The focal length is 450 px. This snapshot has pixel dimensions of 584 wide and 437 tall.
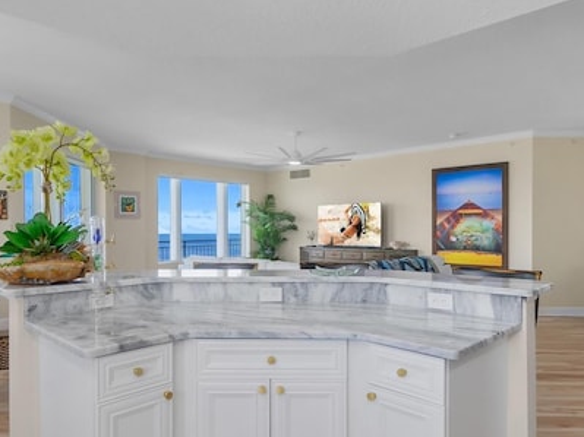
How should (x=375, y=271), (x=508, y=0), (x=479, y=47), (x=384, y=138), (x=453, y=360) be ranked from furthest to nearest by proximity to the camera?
(x=384, y=138) > (x=479, y=47) > (x=375, y=271) > (x=508, y=0) > (x=453, y=360)

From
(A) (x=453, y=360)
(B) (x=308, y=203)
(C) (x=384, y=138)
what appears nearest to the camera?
(A) (x=453, y=360)

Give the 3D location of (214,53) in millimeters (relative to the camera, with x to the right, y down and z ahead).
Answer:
(-423, -888, 2458)

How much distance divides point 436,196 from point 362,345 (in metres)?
5.92

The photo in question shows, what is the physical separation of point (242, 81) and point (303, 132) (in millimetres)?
2193

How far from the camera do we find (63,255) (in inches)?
81.7

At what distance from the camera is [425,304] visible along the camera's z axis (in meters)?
2.24

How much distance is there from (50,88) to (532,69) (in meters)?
4.32

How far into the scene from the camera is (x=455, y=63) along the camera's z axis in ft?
12.4

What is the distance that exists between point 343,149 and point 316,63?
3899 mm

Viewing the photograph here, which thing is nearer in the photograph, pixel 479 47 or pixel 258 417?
pixel 258 417

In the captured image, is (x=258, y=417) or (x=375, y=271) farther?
(x=375, y=271)

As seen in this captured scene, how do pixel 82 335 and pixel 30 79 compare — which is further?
pixel 30 79

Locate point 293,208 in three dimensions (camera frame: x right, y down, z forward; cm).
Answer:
(1, -20, 940)

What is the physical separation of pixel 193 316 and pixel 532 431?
1.52 m

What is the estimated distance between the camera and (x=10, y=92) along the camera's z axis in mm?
4366

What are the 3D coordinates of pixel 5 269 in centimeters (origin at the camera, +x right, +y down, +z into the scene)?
(-129, 23, 196)

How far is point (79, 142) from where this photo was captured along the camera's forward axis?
2.08 meters

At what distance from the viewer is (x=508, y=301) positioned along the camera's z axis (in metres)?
1.96

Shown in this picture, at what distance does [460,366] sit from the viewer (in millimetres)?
1595

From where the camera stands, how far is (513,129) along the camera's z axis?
6327 mm

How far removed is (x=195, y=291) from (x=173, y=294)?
123mm

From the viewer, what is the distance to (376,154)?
805cm
